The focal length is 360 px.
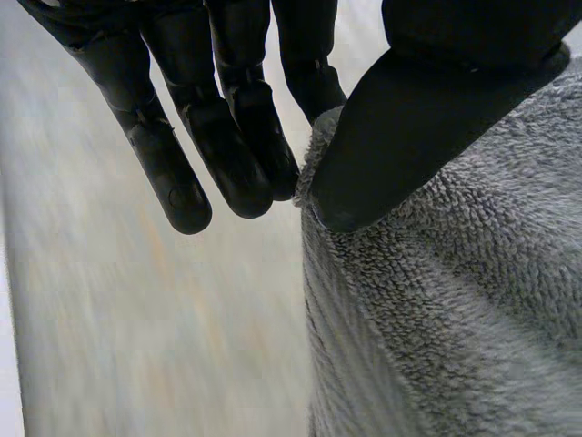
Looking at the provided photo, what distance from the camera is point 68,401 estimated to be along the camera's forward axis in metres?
0.485

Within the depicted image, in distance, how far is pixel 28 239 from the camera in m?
0.565

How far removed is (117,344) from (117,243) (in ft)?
0.500

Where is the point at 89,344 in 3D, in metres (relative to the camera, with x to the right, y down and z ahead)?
(-0.291, 0.177, 0.509)

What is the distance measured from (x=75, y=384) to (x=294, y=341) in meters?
0.311

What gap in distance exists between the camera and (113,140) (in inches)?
24.42

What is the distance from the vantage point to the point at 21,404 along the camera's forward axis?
474 millimetres

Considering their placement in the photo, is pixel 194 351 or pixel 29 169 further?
pixel 29 169

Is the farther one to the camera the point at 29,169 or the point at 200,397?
the point at 29,169

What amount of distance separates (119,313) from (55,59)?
514mm

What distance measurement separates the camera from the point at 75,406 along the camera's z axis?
0.483 meters

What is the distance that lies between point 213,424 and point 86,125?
1.765ft

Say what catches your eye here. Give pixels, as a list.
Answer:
- towel (454, 319)

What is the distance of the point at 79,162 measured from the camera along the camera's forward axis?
608 mm

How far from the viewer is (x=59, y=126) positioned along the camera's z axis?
0.633m

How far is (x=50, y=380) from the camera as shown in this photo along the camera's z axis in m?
0.495

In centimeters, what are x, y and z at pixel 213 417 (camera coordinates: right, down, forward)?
(-10.5, 26.2, 47.3)
